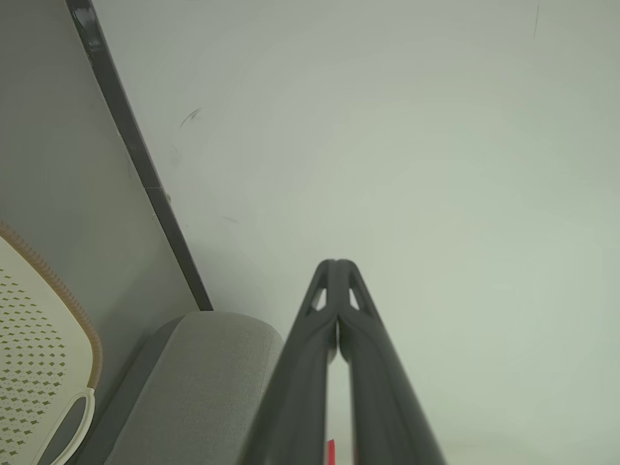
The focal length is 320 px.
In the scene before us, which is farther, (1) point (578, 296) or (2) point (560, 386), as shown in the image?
(2) point (560, 386)

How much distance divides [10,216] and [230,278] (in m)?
0.538

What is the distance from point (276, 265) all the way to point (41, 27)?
696 mm

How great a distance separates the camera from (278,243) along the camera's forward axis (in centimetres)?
88.5

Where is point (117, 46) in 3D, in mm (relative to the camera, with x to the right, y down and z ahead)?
(-391, -380, 656)

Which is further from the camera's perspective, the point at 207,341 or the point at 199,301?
the point at 199,301

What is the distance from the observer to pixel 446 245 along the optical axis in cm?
82.9

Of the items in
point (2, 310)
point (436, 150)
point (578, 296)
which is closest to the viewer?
point (2, 310)

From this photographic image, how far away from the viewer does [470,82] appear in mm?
611

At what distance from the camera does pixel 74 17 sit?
0.621 m

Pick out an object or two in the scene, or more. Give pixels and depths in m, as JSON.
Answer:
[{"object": "basket", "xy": [6, 310], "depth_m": 0.420}, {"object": "seat", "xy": [206, 361], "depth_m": 0.664}]

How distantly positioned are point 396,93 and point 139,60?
21.21 inches

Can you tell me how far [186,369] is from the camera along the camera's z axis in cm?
65.0

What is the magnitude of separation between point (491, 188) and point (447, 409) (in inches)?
38.82

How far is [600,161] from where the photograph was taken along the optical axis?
2.141 feet

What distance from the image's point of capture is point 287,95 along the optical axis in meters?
0.672

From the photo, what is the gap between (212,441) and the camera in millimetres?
541

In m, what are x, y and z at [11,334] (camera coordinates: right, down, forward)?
(-0.390, 0.134, 0.434)
